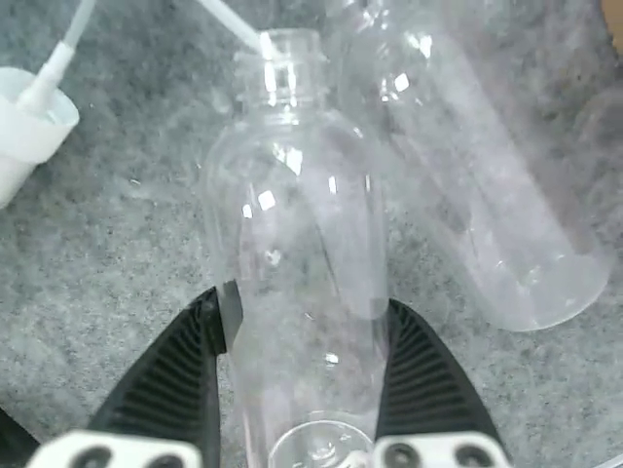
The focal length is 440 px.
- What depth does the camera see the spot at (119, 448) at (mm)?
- 74 mm
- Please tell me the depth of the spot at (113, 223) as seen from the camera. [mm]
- 152 mm
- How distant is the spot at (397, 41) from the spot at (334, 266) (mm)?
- 76 mm
